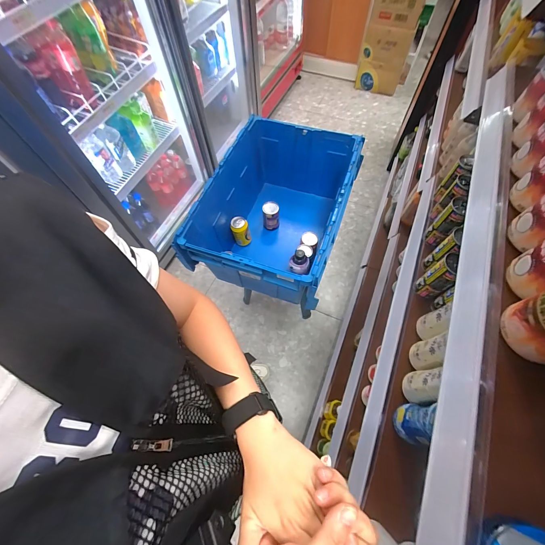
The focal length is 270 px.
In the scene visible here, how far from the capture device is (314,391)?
123.0cm

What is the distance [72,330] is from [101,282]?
0.043 m

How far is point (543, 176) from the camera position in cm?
33.4

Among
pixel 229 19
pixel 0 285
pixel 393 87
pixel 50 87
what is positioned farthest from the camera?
pixel 393 87

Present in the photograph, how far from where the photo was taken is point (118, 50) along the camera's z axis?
1067mm

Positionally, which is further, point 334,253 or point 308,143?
point 334,253

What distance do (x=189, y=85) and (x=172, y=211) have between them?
1.912ft

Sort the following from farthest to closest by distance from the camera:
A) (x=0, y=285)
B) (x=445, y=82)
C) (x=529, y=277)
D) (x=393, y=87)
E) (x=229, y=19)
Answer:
1. (x=393, y=87)
2. (x=229, y=19)
3. (x=445, y=82)
4. (x=529, y=277)
5. (x=0, y=285)

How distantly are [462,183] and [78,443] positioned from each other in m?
0.781

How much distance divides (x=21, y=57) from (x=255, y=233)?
2.905 ft

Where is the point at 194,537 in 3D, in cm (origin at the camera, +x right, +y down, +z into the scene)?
(-7.2, 24.4, 24.9)

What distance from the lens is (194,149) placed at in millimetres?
1430

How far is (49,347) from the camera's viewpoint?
6.69 inches

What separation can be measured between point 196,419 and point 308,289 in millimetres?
484

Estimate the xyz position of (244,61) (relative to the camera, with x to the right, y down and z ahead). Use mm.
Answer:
(-186, -1380, 1767)

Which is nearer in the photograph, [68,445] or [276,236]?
[68,445]

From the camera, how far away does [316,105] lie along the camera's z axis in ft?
7.235

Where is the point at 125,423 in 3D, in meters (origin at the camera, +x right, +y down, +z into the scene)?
(-0.109, 0.112, 0.200)

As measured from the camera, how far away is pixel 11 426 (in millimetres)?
150

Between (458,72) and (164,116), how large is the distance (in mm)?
1325

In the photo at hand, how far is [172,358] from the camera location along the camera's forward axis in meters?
0.237

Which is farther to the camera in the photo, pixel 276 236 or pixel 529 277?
pixel 276 236

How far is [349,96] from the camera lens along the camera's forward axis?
2.240 metres
